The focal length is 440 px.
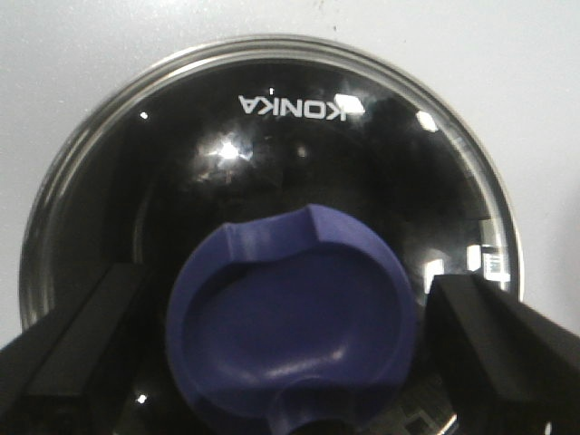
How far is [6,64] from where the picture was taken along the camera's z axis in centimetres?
23.1

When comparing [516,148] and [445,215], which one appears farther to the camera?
[516,148]

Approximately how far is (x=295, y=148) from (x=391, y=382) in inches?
3.64

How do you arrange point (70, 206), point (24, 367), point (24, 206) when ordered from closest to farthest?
point (24, 367) < point (70, 206) < point (24, 206)

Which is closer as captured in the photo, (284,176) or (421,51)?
(284,176)

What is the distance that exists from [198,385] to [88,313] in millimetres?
25

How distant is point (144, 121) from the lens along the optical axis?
155 millimetres

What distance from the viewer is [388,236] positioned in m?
0.164

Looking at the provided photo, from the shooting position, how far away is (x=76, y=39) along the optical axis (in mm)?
232

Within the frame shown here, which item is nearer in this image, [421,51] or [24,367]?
[24,367]

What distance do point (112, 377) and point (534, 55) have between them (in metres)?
0.263

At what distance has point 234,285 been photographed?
90mm

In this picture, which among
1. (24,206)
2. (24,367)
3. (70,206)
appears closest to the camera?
(24,367)

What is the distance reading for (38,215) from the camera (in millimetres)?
146

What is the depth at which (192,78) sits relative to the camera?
0.155 m

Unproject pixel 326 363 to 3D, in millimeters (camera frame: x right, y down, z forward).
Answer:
(7, 34, 90)

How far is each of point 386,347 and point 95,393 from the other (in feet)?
0.176

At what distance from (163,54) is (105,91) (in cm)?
3.6

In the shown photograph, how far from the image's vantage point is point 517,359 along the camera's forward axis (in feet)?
0.255

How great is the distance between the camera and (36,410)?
67 millimetres

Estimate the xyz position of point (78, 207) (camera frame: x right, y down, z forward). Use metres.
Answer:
(-0.072, 0.003, 0.151)

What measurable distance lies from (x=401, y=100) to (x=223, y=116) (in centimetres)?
6.3

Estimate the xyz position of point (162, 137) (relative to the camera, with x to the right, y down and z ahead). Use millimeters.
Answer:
(-46, -22, 159)
